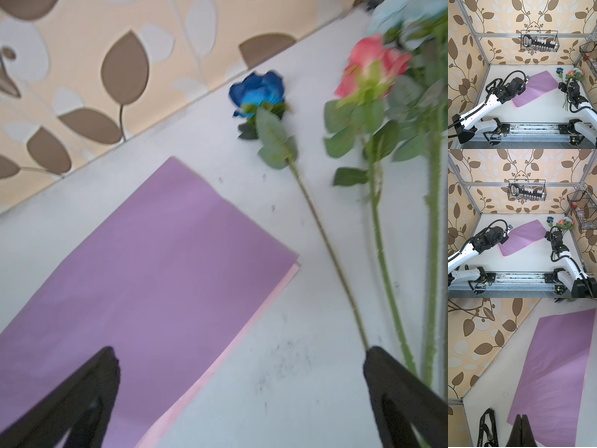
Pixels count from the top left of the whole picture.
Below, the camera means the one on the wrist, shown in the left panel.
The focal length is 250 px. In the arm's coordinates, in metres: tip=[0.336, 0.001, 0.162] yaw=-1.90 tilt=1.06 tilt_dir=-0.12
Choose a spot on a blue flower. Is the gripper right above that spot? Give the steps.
Blue flower: pixel (256, 90)
Going straight down, the gripper lands at: (299, 373)
Error right in the picture ~ -0.007 m
Error up in the picture ~ 0.287 m
Picture right, in the arm's axes = (cos(yaw), sin(yaw)) = (cos(-1.90), sin(-1.90)) = (-0.323, -0.946)
Picture up, in the arm's axes = (-sin(yaw), cos(yaw)) = (0.946, -0.323)
Move = error right * picture right + error up * picture up = -0.007 * (-0.323, -0.946) + 0.287 * (0.946, -0.323) = (0.274, -0.086) m
Target = tip + move = (0.336, 0.001) + (0.274, -0.086) = (0.610, -0.085) m
Distance to move = sqrt(0.274**2 + (-0.086)**2) = 0.287 m
Lined up (within 0.02 m)? 0.287 >= 0.02, so no
